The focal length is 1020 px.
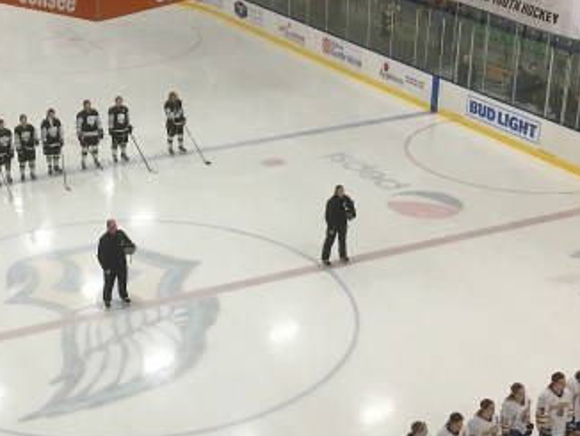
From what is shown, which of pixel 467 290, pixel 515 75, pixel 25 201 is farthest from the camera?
pixel 515 75

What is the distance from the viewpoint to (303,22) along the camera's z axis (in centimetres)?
2313

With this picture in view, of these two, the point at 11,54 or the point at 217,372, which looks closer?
the point at 217,372

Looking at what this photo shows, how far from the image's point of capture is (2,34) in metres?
24.0

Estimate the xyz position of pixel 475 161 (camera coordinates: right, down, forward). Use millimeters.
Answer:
(2955, -888, 17044)

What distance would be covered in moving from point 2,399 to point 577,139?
10242mm

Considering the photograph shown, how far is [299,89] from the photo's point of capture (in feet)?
67.8

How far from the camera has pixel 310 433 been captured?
9665 mm

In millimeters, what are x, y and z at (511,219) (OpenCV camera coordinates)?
(3065, 49, 14781)

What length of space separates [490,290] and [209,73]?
10639 millimetres

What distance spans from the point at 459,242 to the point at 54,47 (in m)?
12.6

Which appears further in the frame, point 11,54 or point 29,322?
point 11,54

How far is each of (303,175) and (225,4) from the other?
11.2 metres

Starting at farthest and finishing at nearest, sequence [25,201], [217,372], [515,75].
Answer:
1. [515,75]
2. [25,201]
3. [217,372]

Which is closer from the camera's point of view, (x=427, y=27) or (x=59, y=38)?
(x=427, y=27)

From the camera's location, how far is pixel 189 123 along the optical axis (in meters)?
18.5

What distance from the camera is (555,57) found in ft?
56.0

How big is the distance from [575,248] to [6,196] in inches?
319

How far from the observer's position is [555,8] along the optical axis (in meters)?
15.6

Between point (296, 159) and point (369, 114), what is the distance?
9.16 feet

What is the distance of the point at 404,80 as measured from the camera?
65.9 ft

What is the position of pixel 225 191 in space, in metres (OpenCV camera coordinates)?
(-0.99, -0.40, 15.51)

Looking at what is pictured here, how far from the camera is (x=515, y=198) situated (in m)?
15.6
